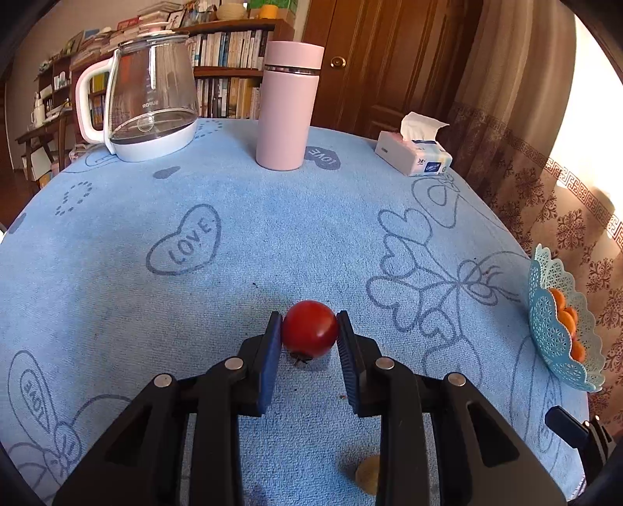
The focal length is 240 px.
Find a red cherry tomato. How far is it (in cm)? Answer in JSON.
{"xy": [310, 324], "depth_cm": 10.7}
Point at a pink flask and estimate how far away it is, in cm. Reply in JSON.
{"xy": [291, 64], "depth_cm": 18.6}
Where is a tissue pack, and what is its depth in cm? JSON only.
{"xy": [412, 157], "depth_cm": 32.8}
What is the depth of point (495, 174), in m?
0.693
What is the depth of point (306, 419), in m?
0.107
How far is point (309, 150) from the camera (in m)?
0.338
